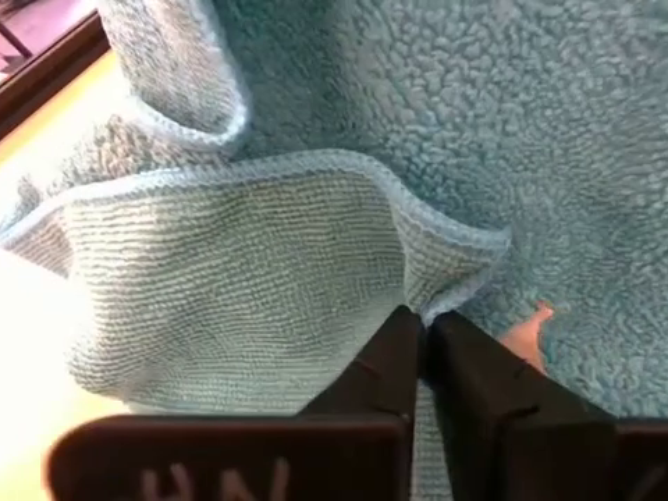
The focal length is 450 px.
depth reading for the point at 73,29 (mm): 344
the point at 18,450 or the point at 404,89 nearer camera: point at 404,89
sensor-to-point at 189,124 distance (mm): 106
